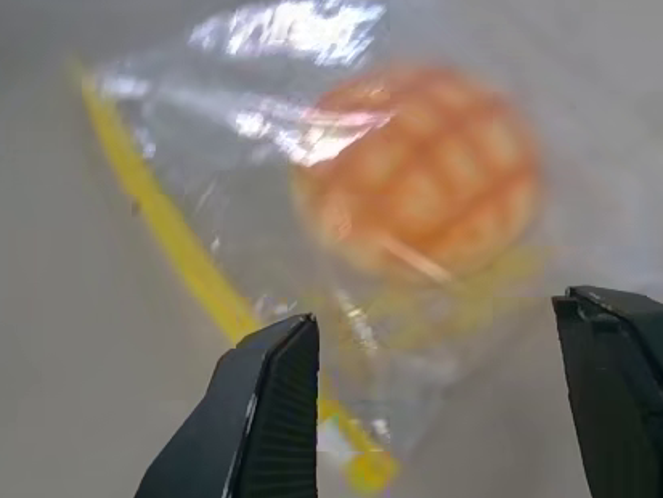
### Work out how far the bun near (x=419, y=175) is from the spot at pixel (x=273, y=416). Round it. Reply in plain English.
Between the bun near (x=419, y=175) and the spot at pixel (x=273, y=416), the distance is 18 centimeters.

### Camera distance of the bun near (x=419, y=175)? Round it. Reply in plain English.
From where the picture was taken, the bun near (x=419, y=175) is about 24 centimeters away.

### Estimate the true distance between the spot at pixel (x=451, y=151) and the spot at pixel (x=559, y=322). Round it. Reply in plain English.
Going straight from the spot at pixel (x=451, y=151) to the spot at pixel (x=559, y=322) covers 16 centimeters.

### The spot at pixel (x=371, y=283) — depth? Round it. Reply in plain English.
The camera depth at the spot at pixel (x=371, y=283) is 22 centimeters.

